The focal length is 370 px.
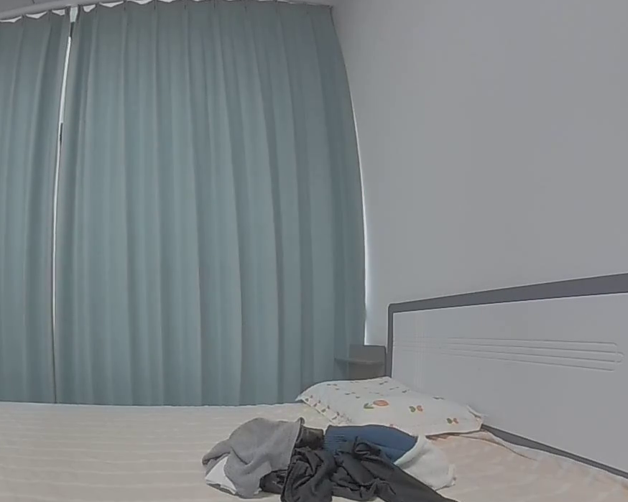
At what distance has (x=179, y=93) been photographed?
2076mm

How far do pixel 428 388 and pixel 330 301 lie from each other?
2.571 feet

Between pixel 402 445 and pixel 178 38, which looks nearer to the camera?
pixel 402 445

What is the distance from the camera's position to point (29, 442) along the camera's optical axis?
28.04 inches

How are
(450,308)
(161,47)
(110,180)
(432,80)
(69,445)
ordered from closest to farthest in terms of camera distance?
(69,445) < (450,308) < (432,80) < (110,180) < (161,47)

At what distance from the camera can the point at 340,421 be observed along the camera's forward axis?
1.196 m

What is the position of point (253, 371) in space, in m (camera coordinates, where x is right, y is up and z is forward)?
(-0.295, -0.616, 1.860)

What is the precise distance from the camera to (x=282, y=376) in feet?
6.314

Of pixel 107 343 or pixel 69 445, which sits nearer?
pixel 69 445

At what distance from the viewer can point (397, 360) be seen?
5.669ft

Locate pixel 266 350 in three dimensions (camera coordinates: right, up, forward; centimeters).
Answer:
(-23.1, -51.2, 190.7)

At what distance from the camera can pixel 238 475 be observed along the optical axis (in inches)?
23.44

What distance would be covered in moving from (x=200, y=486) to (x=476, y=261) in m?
1.164

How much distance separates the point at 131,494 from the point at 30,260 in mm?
1622

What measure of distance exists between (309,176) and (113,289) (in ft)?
4.087

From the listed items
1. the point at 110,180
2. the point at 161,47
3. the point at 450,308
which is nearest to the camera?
the point at 450,308

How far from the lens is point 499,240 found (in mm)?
1266

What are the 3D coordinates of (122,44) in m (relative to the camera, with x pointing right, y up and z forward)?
(-1.040, 1.352, 2.051)

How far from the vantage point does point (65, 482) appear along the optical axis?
517 mm

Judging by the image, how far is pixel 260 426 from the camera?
0.724 meters

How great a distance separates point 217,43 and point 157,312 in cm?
169.7

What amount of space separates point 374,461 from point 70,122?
2.200 m

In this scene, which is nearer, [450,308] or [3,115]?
[450,308]
